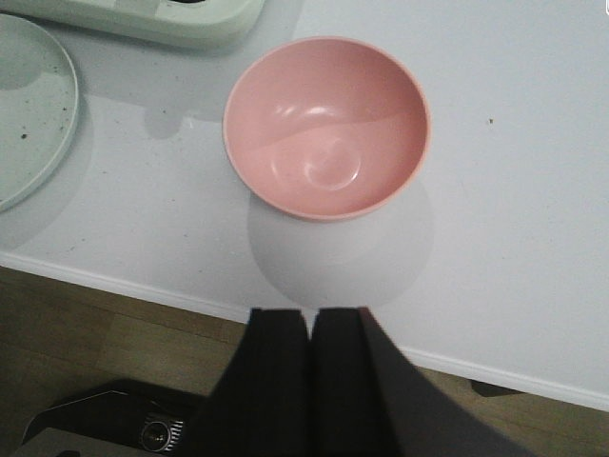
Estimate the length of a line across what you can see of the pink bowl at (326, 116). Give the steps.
Physical size: about 13.3 cm
Edges: (224, 128), (428, 128)
Size in pixels = 428 - 224 = 204 px
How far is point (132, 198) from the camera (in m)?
0.353
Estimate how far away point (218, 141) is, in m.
0.368
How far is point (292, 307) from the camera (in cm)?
33.0
